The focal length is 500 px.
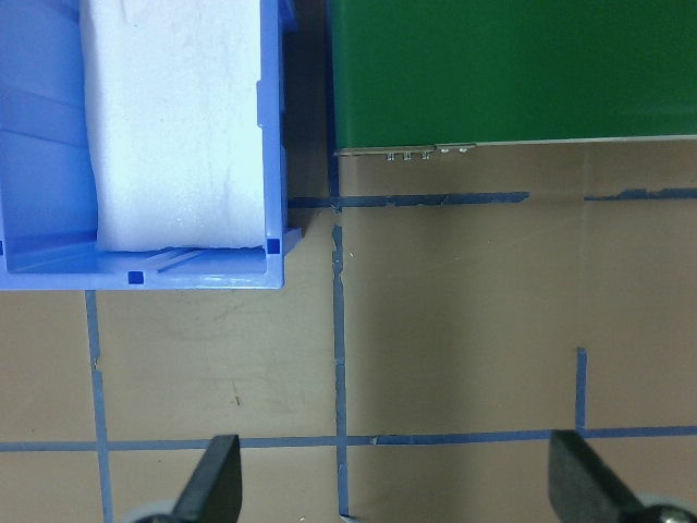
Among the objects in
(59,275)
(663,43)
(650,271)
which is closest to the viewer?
(59,275)

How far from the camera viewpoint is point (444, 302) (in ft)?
1.623

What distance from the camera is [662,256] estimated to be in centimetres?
49.1

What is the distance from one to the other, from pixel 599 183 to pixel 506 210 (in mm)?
91

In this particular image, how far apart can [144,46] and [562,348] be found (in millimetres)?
481

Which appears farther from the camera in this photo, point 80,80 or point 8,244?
point 80,80

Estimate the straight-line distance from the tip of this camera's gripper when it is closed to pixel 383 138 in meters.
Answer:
0.289

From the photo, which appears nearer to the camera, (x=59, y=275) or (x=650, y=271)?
(x=59, y=275)

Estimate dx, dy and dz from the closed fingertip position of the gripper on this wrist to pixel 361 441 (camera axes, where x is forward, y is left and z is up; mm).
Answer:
(351, 3, -123)

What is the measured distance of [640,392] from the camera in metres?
0.507

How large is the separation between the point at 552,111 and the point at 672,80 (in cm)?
9.9

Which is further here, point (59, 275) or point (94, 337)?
point (94, 337)

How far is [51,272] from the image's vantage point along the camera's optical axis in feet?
1.178

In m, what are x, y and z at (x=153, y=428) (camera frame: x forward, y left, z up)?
(0.509, 0.200, -0.167)

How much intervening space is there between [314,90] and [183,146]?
129mm

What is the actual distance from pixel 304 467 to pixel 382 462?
3.15 inches

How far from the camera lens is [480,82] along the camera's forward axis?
0.400m

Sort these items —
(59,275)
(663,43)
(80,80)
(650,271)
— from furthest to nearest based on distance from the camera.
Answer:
(650,271), (80,80), (663,43), (59,275)

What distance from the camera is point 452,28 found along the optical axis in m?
0.396

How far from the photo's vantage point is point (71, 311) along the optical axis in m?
0.495

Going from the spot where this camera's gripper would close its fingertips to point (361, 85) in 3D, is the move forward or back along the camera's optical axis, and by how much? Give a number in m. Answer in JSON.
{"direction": "forward", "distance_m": 0.239}

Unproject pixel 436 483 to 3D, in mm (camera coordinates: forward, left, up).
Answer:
(517, -87, -225)

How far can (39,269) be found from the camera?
372 millimetres

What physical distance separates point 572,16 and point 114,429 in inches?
22.06

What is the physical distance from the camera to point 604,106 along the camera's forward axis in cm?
40.3

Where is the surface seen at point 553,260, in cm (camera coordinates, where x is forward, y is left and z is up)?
(49.1, -19.6, 0.2)

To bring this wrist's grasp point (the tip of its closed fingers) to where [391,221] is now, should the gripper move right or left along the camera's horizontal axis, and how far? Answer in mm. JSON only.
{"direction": "right", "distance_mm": 26}
